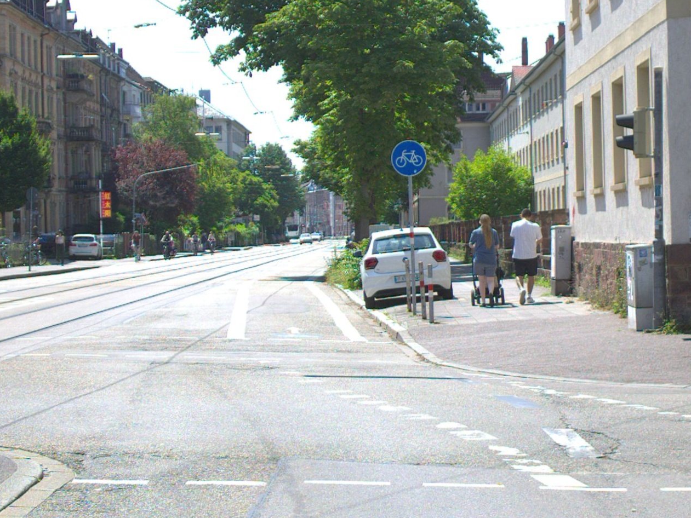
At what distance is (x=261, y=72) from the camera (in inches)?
2622

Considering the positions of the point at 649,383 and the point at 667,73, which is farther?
the point at 667,73

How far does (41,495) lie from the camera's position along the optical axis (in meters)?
10.8

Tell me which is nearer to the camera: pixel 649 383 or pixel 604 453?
pixel 604 453

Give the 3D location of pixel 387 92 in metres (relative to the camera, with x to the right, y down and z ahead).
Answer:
(1.16, -4.53, 51.38)

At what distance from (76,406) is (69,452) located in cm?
357

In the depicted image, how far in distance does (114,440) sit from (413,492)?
289 cm

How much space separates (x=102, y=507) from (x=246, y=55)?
182 feet

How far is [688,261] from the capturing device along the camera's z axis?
912 inches

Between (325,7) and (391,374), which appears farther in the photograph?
(325,7)

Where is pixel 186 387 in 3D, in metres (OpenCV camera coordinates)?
(-1.53, 1.23, 18.06)

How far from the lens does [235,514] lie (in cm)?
1014

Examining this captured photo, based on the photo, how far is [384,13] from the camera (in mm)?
51580

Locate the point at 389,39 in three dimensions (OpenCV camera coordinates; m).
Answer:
(1.21, -6.04, 51.88)

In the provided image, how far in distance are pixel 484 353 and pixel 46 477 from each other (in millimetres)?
12694

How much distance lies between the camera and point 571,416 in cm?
1520

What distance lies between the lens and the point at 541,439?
13605 millimetres

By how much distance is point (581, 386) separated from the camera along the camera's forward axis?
61.5ft

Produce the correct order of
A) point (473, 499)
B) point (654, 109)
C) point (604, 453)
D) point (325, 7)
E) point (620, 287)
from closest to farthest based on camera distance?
point (473, 499) < point (604, 453) < point (654, 109) < point (620, 287) < point (325, 7)

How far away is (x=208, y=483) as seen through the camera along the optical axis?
1127cm

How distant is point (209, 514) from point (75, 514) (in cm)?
73

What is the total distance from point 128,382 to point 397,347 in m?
7.17

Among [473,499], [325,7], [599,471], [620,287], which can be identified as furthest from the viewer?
[325,7]
